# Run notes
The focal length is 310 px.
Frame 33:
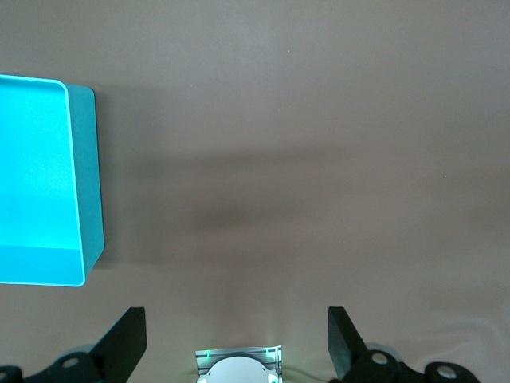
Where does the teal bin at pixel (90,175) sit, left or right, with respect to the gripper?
left

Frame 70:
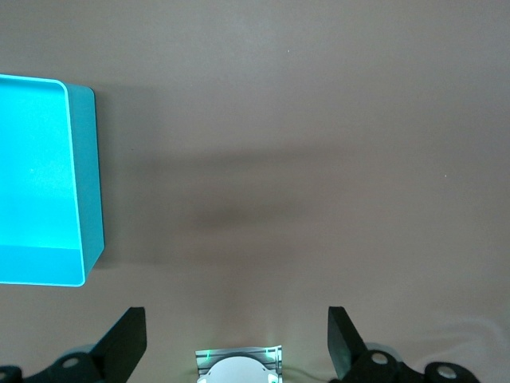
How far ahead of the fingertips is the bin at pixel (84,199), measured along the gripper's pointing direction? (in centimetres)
32 cm

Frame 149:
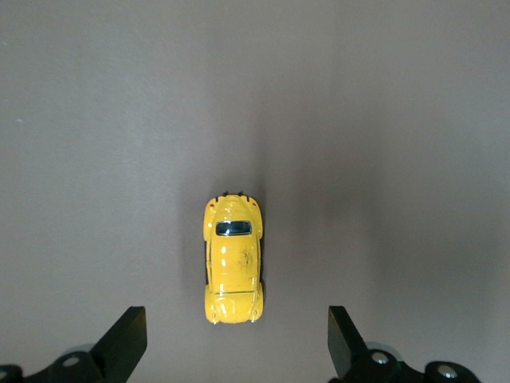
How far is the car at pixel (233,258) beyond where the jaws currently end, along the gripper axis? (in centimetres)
6 cm

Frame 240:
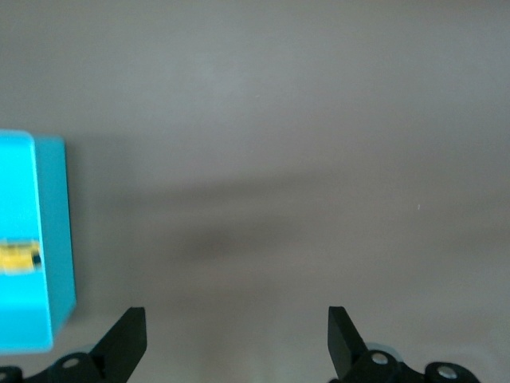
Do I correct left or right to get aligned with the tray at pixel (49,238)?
left

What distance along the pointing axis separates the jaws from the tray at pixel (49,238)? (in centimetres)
28 cm

